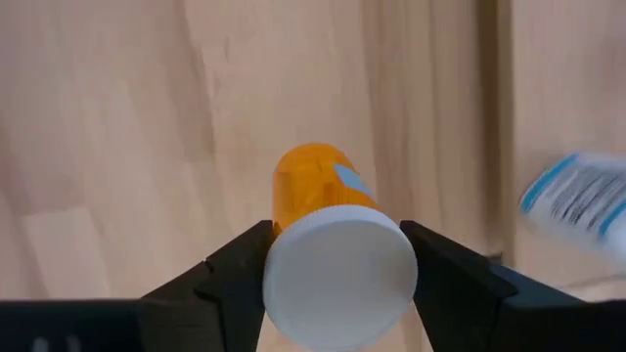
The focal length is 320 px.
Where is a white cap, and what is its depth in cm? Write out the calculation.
Pixel: (339, 280)
Opposite edges: (264, 278), (417, 278)
Apparent size = 417 - 264 = 153 px
Actual size ≈ 4.2 cm
Distance from the camera = focal length × actual size / apparent size = 320 × 4.2 / 153 = 8.8 cm
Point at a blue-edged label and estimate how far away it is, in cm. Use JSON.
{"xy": [348, 176], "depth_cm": 10.8}
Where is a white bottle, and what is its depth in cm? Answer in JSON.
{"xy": [572, 201], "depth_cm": 17.2}
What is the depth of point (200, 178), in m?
0.220
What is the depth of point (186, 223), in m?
0.225
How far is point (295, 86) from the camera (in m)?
0.217
